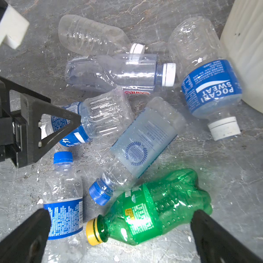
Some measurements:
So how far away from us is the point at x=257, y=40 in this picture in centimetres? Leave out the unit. 16.6
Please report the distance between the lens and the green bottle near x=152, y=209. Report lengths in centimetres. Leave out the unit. 17.2
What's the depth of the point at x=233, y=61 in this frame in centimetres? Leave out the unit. 21.3
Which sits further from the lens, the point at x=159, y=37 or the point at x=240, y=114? point at x=159, y=37
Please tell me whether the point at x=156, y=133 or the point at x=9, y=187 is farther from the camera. point at x=9, y=187
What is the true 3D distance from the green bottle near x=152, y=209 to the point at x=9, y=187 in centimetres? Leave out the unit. 28.5
